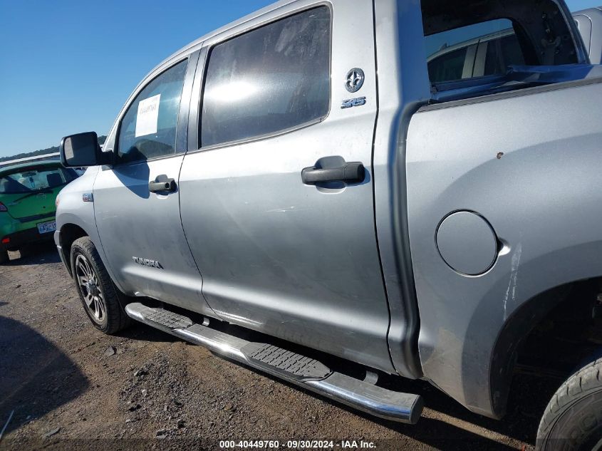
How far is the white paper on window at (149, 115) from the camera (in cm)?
300.6
